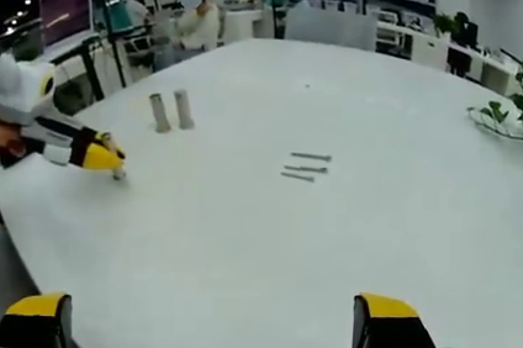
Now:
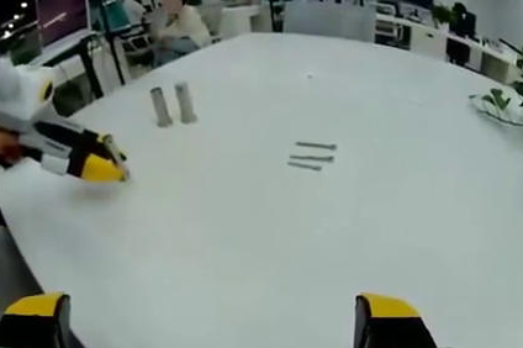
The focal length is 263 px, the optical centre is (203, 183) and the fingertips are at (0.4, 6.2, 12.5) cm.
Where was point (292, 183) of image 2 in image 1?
[286, 192]
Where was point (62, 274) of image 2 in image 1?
[59, 274]
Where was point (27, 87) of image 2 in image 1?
[28, 80]
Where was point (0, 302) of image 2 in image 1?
[0, 302]
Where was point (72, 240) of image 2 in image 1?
[70, 240]
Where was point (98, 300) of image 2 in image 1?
[94, 300]
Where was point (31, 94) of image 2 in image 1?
[32, 87]
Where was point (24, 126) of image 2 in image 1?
[25, 119]
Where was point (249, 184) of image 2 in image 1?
[243, 193]
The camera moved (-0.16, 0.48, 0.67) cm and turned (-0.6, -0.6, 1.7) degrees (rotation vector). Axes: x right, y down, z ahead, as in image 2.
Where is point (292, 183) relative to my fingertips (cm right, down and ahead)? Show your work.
Match in image 1: (286, 192)
Lens distortion: small
Corrected for the turn = (286, 192) rotated by (0.6, 0.6, -1.7) degrees = (289, 187)
Shift in y = 187 - 183 = 4 px, too small to triangulate
Estimated depth ≈ 26.6 cm
Right of the camera ≈ 9.3 cm
Down from the camera ≈ 0.0 cm
From the fingertips = (right, down, depth) - fingertips = (9.3, 0.0, 26.6) - (0.4, 6.2, 12.5) = (8.9, -6.2, 14.1) cm
Between the fingers? no
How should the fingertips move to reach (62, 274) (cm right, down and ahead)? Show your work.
Match in image 1: (59, 274)
Lens distortion: too large to triangulate
Estimated depth ≈ 22.4 cm
Right of the camera ≈ -14.2 cm
Down from the camera ≈ 9.1 cm
From the fingertips = (right, down, depth) - fingertips = (-14.2, 9.1, 22.4) - (0.4, 6.2, 12.5) = (-14.6, 2.9, 9.9) cm
Between the fingers? no
